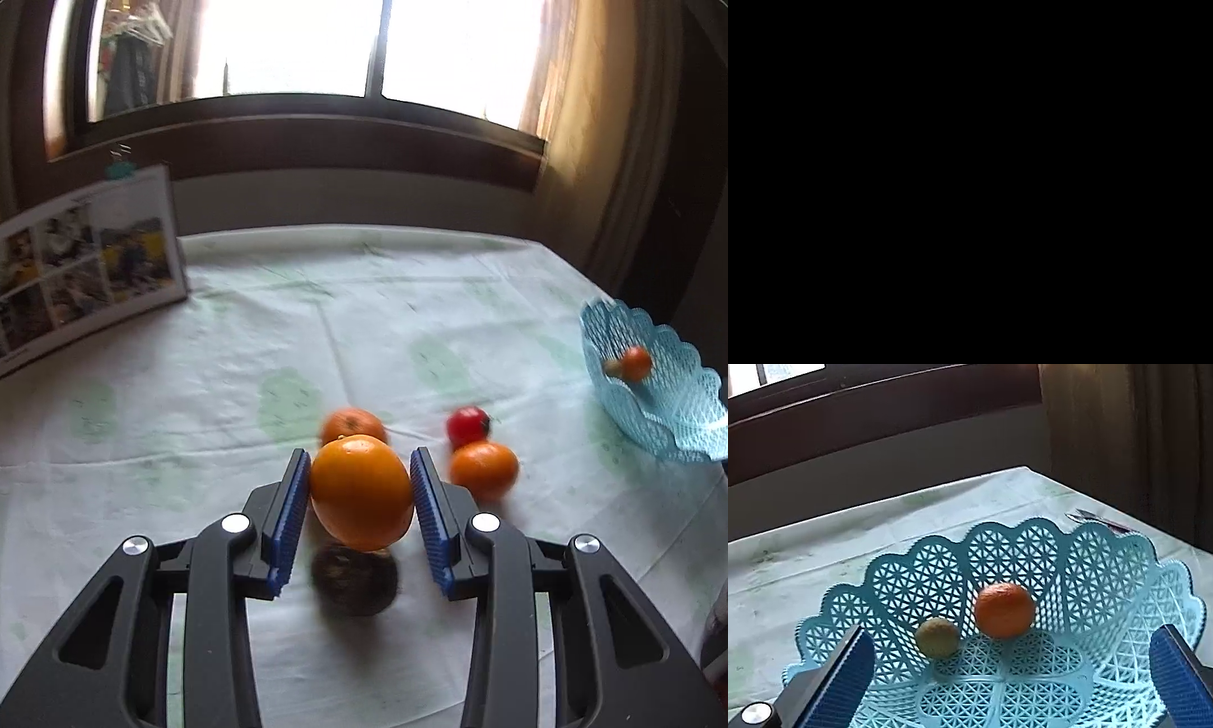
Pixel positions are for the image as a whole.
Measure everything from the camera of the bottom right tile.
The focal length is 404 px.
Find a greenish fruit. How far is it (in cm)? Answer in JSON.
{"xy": [938, 637], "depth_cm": 23.9}
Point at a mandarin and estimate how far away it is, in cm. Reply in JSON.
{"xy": [1005, 611], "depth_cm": 24.4}
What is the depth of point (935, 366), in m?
0.862
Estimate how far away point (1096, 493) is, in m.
0.888
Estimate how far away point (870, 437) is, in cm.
75.7
